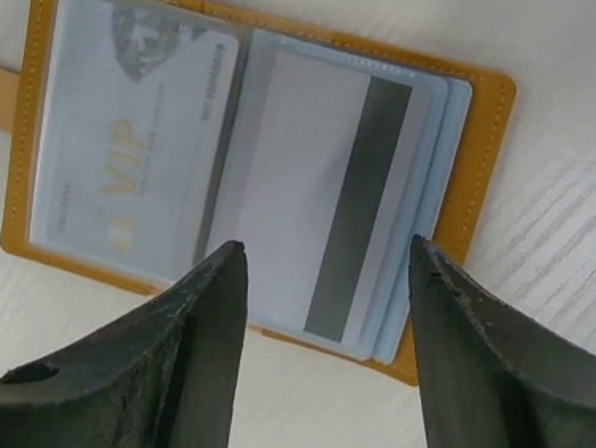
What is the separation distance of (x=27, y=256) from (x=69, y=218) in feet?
0.079

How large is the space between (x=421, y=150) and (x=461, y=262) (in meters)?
0.039

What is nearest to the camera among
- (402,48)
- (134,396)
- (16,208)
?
(134,396)

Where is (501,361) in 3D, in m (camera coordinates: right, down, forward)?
(0.026, 0.018, 0.079)

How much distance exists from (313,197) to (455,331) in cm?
10.6

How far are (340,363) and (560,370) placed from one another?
0.475 feet

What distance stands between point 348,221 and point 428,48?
5.9 cm

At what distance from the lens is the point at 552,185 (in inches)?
7.27

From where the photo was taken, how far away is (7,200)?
231mm

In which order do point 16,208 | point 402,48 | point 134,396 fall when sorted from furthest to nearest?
point 16,208 > point 402,48 > point 134,396

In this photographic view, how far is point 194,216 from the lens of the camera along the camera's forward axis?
0.211m

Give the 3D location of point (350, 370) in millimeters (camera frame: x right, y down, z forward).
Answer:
(18, 50, 217)

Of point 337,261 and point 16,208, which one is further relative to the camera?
point 16,208

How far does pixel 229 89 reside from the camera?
197 mm

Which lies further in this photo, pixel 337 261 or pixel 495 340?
pixel 337 261

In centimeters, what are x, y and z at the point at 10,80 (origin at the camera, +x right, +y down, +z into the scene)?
(-10.0, -5.0, 22.0)

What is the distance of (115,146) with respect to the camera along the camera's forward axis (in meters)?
0.213

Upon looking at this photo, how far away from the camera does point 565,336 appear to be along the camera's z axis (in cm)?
19.6

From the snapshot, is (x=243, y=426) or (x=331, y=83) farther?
(x=243, y=426)

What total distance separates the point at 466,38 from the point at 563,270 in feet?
0.256

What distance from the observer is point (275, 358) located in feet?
0.731

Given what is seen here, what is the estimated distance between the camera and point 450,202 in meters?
0.191

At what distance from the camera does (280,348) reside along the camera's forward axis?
0.221 m
